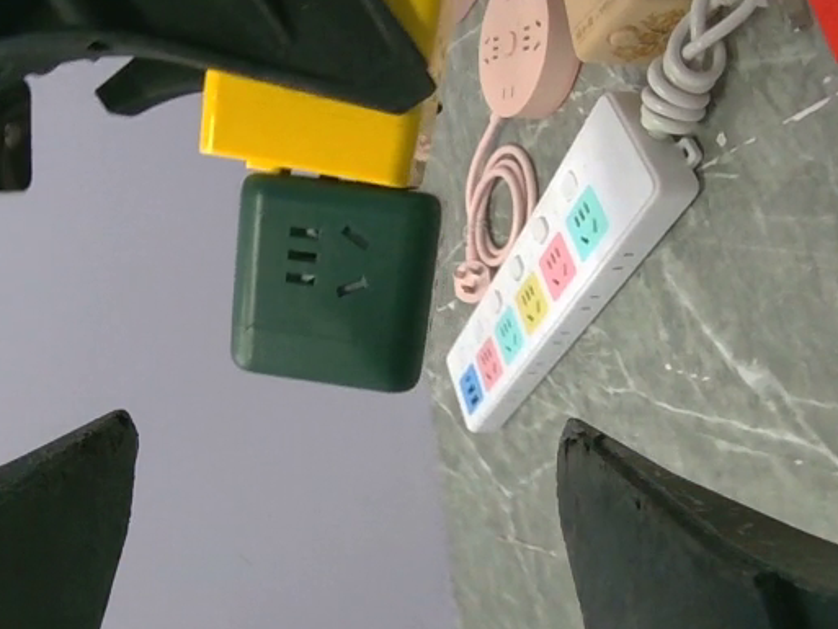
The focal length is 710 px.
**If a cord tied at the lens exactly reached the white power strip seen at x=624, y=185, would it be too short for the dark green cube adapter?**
No

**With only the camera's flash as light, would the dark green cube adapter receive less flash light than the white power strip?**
No

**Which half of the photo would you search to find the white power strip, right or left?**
Right

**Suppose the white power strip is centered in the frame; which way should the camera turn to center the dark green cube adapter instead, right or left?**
Left

